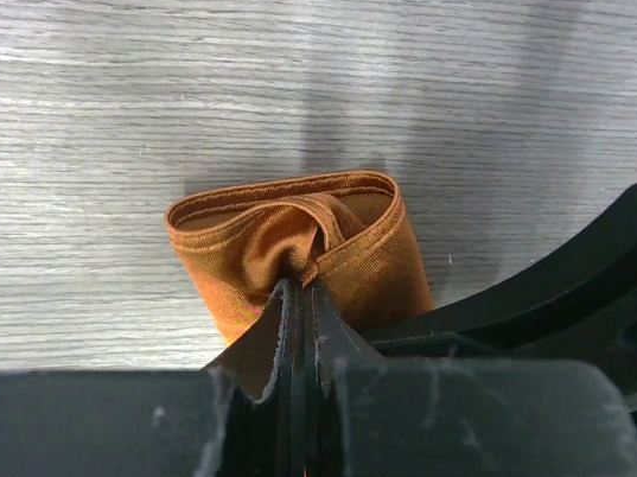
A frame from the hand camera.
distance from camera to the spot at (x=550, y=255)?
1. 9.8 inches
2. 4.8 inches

2

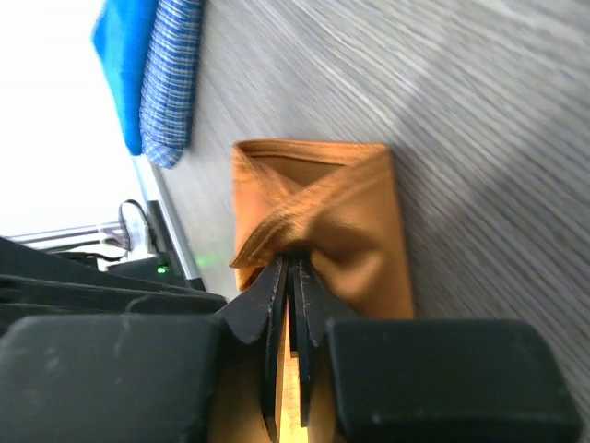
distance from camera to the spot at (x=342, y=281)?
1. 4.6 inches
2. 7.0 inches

1

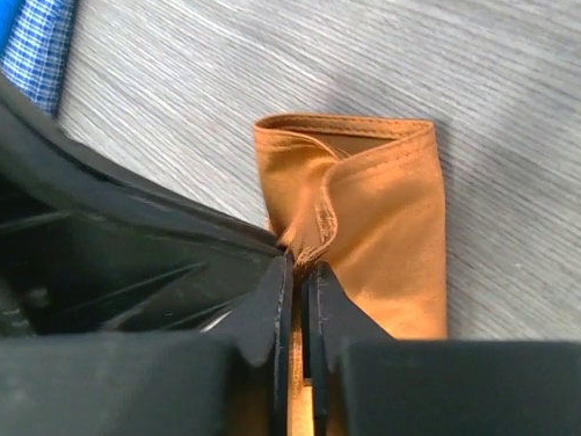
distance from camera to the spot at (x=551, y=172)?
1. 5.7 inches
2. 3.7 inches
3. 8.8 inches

1

